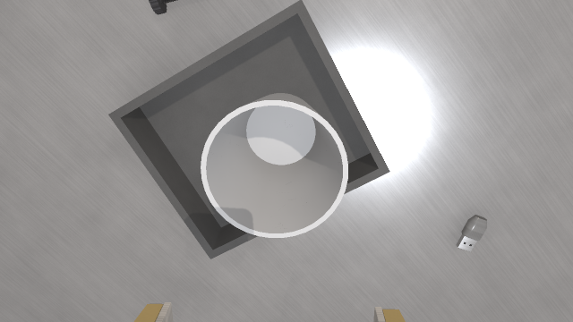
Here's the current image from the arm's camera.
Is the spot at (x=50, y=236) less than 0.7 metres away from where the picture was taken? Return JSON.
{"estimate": true}

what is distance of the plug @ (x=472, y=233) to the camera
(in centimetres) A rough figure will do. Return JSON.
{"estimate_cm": 34}

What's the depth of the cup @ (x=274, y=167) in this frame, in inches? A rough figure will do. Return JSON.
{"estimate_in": 13}

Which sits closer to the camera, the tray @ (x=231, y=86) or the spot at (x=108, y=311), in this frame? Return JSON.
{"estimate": "tray @ (x=231, y=86)"}

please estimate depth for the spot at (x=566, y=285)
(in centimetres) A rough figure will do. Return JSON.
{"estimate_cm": 36}

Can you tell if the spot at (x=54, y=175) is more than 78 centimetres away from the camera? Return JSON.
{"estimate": false}

